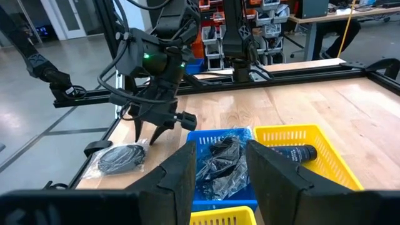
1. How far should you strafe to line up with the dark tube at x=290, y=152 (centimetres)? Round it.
14 right
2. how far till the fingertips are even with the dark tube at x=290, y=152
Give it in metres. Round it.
0.19
